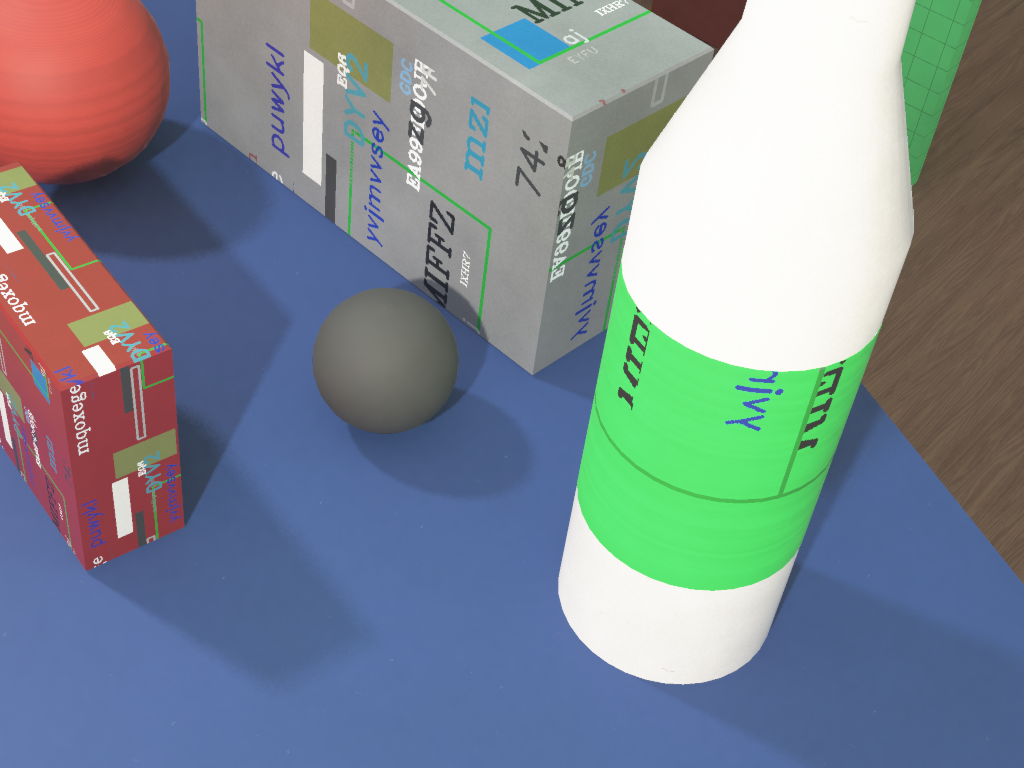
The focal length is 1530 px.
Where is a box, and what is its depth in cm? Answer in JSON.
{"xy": [82, 385], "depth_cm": 36.5}
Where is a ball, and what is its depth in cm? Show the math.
Pixel: (385, 360)
Edges: (313, 361), (458, 361)
Apparent span = 458 − 313 = 145 px
Physical span ≈ 4.1 cm
Depth = focal length × physical span ÷ apparent span = 1530 × 4.1 ÷ 145 = 43.3 cm
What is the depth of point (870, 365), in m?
2.158
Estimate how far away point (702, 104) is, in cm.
30.9
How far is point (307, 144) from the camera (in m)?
0.515
